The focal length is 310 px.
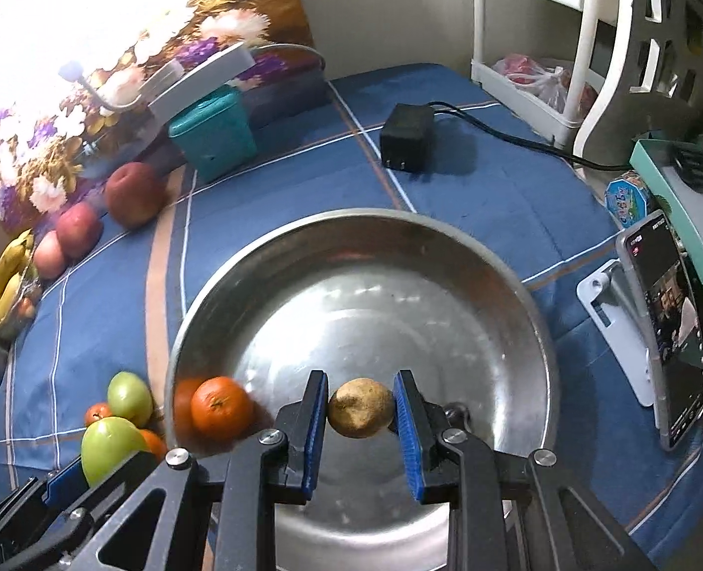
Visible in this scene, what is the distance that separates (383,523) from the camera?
0.443 feet

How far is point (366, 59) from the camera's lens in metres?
0.37

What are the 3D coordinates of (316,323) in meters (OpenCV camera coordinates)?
(-0.023, 0.026, 0.204)

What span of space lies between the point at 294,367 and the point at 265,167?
0.21 metres

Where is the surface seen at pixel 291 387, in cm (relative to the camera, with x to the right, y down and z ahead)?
(-3.9, 6.5, 18.6)

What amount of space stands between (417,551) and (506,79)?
1.724ft

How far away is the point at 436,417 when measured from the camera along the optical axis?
0.09m

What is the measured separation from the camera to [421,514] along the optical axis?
134mm

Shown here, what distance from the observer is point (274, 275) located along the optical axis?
21.1cm

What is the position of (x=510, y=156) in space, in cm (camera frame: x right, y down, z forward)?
(15.6, -13.0, 25.5)

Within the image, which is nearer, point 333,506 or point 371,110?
point 333,506

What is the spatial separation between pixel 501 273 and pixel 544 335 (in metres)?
0.04

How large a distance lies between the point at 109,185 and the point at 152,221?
73 millimetres

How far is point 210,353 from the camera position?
0.19 meters

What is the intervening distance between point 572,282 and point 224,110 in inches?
13.40

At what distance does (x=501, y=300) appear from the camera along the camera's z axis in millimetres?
167

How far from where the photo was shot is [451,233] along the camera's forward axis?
182 millimetres

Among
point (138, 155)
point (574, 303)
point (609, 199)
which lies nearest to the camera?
point (574, 303)

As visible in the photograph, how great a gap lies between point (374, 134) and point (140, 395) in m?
0.32

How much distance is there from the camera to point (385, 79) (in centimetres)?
36.5

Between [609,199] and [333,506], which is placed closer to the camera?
[333,506]

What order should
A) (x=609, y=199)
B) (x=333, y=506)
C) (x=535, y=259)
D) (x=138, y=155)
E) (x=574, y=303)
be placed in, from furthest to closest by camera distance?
(x=138, y=155) > (x=609, y=199) > (x=535, y=259) > (x=574, y=303) > (x=333, y=506)

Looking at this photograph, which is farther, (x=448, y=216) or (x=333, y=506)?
(x=448, y=216)
